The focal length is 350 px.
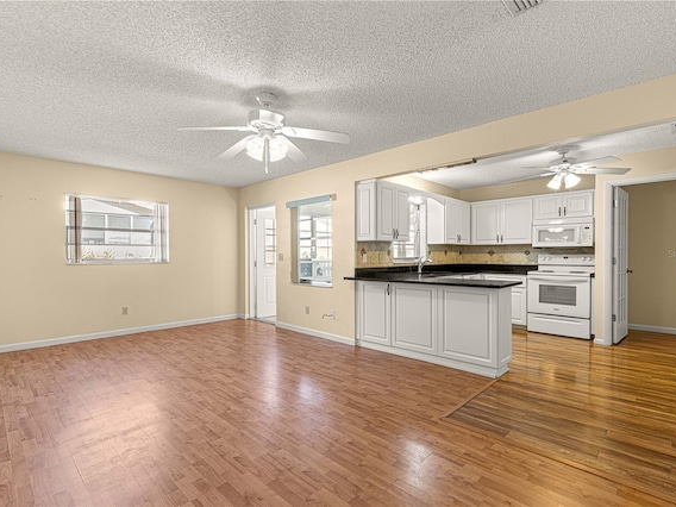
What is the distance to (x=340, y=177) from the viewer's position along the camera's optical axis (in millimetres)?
5119

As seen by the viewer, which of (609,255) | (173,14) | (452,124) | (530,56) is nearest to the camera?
(173,14)

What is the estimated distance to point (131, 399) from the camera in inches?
119

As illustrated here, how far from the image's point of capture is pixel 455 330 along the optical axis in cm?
387

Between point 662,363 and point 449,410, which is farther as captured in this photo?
point 662,363

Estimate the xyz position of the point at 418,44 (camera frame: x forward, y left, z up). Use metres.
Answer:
(2.23, -0.50, 1.31)

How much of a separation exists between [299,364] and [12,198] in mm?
4329

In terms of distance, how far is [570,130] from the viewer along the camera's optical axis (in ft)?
9.95

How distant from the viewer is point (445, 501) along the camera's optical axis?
5.90 ft

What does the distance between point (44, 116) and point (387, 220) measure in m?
3.94

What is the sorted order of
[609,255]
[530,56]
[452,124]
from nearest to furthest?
[530,56] < [452,124] < [609,255]

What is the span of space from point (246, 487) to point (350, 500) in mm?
565

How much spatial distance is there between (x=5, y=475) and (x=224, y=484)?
4.22 feet

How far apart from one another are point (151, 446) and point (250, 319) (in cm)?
455

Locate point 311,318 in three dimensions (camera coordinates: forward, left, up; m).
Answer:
(5.57, 0.43, -1.03)

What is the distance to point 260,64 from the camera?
2405 mm

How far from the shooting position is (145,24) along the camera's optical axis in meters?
1.96

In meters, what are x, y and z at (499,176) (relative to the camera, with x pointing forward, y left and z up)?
(5.91, -2.67, 1.28)

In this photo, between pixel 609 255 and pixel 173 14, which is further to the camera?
pixel 609 255

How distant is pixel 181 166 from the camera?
521 cm

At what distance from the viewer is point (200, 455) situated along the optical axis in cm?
219

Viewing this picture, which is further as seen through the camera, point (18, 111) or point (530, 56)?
point (18, 111)

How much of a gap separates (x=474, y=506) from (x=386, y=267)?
380 cm
